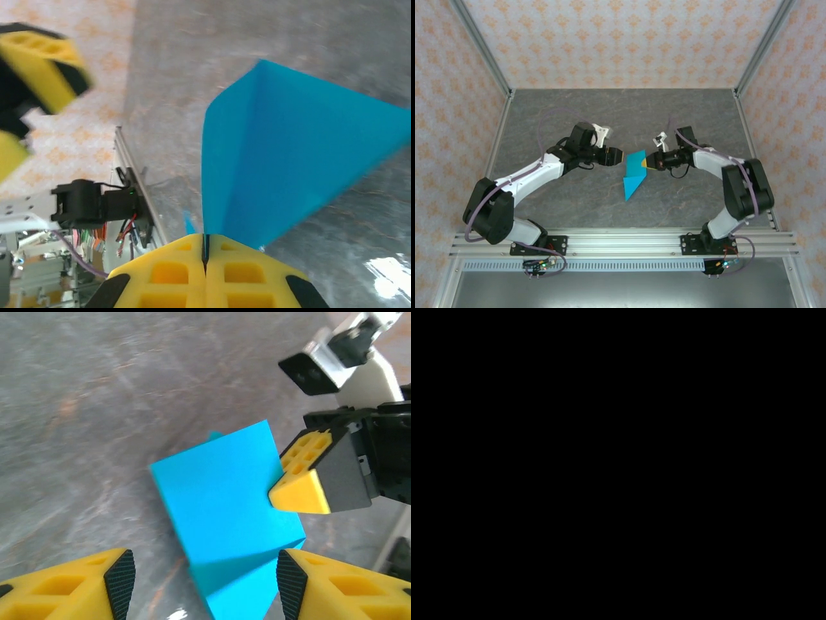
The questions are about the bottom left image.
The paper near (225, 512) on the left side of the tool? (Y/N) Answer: N
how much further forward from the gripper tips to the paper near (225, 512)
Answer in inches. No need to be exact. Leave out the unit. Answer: 3
